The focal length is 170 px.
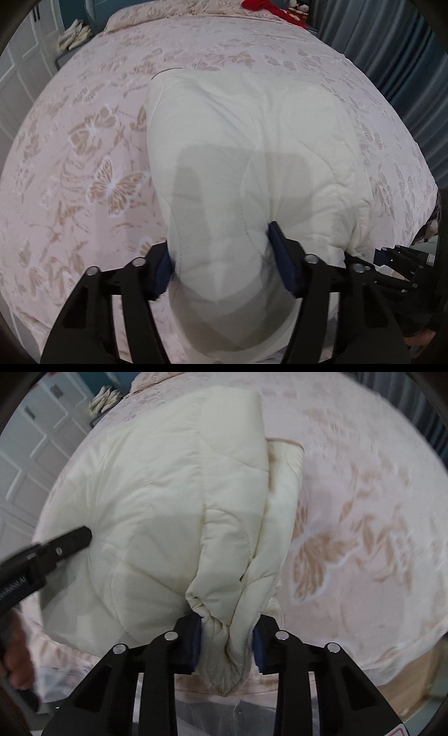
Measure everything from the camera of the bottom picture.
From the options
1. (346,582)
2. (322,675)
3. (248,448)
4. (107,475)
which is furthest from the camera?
(346,582)

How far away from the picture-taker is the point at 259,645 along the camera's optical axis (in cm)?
7.9

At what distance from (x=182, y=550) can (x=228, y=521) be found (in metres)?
0.032

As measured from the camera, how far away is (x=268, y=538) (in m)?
0.095

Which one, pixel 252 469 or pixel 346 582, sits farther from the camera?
pixel 346 582

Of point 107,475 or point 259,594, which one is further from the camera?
point 107,475

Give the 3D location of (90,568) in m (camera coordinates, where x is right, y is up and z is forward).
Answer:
(-0.110, -0.007, 0.111)

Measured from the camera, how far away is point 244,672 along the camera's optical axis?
9.6 centimetres

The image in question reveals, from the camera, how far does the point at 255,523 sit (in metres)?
0.092

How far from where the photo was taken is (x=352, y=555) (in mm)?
156

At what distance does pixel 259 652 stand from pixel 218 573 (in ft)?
0.151

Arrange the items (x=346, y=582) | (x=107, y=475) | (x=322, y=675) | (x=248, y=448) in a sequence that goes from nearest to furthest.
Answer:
(x=322, y=675)
(x=248, y=448)
(x=107, y=475)
(x=346, y=582)

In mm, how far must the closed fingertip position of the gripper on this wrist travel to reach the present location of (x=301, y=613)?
79

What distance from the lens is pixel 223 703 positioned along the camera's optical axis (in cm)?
14.5

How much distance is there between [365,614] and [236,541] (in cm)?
16.4

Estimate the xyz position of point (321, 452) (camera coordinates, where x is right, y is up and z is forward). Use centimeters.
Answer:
(15.7, 17.6, 21.1)

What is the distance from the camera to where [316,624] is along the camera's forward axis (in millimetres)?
146

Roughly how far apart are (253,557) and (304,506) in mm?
137

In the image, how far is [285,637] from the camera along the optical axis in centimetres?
7.4

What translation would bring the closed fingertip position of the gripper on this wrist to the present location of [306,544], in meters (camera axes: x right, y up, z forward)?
(0.086, 0.053, 0.043)

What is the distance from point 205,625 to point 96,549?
0.338 feet

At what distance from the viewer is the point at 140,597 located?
102 mm

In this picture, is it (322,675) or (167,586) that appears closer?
(322,675)

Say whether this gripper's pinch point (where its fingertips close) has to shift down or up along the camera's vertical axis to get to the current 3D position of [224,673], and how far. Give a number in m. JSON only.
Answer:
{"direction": "down", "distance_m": 0.040}

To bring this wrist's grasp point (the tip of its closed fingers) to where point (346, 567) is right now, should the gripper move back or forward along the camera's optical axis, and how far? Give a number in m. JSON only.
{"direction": "forward", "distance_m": 0.025}

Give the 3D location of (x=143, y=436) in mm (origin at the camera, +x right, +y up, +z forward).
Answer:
(-71, 108, 111)

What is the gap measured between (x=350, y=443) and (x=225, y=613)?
1.195 ft
